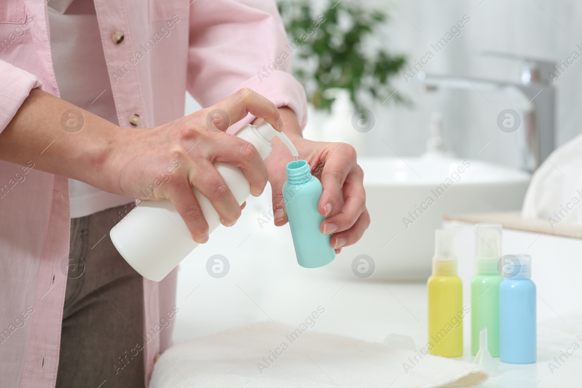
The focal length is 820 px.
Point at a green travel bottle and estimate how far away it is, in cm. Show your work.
Position in the image: (486, 288)
Opposite edges: (488, 223), (489, 352)
Size in the image = sqrt((489 - 488)^2 + (352 - 223)^2) = 129 px
Real size: about 13.1 cm
Depth = focal length * real size / size in the image = 820 * 13.1 / 129 = 83.3 cm
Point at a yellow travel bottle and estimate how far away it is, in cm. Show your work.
Position in the image: (445, 299)
Opposite edges: (444, 229), (446, 356)
Size in the image = sqrt((446 - 444)^2 + (356 - 229)^2) = 127 px
Real size: about 13.0 cm
Depth = focal length * real size / size in the image = 820 * 13.0 / 127 = 83.9 cm
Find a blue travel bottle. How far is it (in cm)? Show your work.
Position in the image: (517, 311)
Opposite edges: (515, 255), (518, 363)
Size in the image = sqrt((518 - 515)^2 + (363 - 255)^2) = 108 px
Real size: about 10.6 cm
Depth = focal length * real size / size in the image = 820 * 10.6 / 108 = 80.5 cm
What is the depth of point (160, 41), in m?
0.89
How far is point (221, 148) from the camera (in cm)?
66.8
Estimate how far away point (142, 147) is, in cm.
67.1
